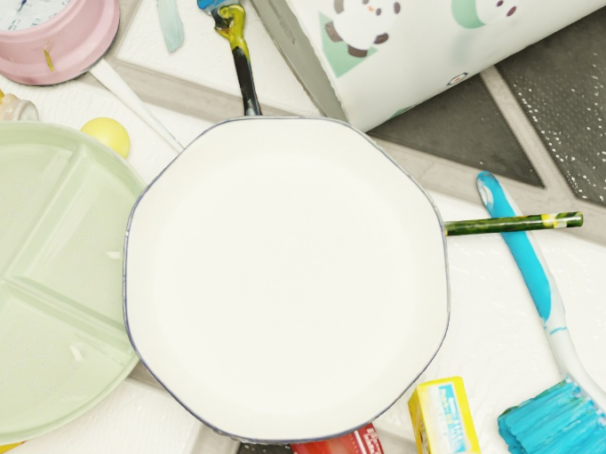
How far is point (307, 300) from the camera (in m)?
0.49
